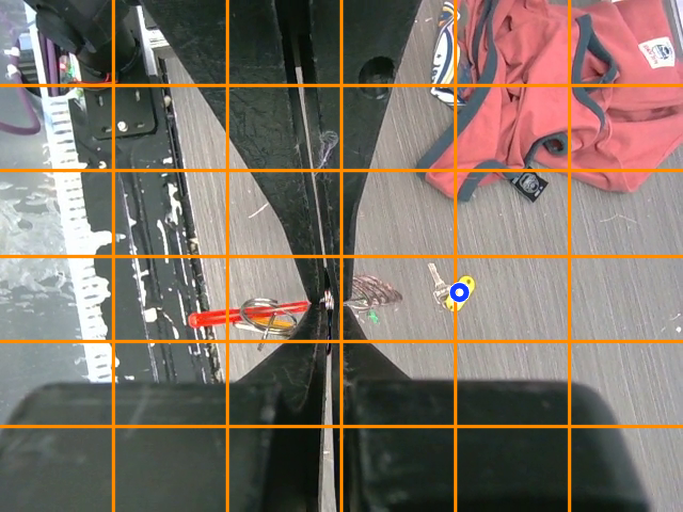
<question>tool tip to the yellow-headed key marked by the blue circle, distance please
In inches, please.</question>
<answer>15.5</answer>
